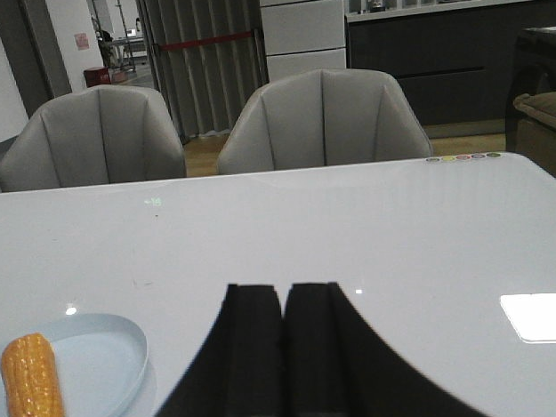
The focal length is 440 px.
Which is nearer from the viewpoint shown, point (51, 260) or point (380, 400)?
point (380, 400)

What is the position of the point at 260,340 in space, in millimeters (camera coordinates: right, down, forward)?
(-4, 27, 90)

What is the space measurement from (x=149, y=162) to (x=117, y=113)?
169 mm

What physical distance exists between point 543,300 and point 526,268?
5.8 cm

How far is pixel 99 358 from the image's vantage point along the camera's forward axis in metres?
0.455

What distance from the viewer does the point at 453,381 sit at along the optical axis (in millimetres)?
379

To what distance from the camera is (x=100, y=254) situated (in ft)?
2.172

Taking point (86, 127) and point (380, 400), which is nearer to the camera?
point (380, 400)

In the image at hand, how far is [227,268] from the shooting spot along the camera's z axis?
1.921 feet

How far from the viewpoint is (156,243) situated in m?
0.676

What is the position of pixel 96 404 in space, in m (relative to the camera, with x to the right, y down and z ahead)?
(-0.162, 0.176, 0.399)

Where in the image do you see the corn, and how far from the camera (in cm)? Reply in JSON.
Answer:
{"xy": [33, 381], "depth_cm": 37.7}

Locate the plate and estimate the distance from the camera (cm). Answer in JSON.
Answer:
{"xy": [111, 351], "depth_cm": 46.1}

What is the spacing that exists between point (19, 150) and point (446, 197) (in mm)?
1053

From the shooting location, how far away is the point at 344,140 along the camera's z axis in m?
1.035

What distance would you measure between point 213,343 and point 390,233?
56.4 cm

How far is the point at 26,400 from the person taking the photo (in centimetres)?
36.0

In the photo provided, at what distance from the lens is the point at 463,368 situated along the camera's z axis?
391 millimetres

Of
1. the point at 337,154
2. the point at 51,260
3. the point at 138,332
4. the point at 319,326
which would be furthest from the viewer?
the point at 337,154
